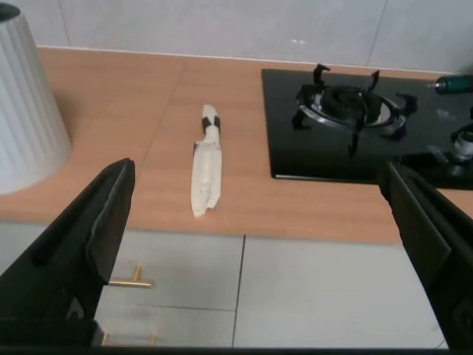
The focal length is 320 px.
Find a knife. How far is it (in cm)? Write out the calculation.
Location: (207, 173)
Endpoints: (193, 161), (221, 161)
Apparent size = 221 − 193 = 28 px
Physical size ≈ 4.0 cm
Depth = focal length × physical size / apparent size = 320 × 4.0 / 28 = 45.7 cm
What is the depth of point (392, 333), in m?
0.654
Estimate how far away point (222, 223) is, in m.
0.393
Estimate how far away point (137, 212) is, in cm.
40.0
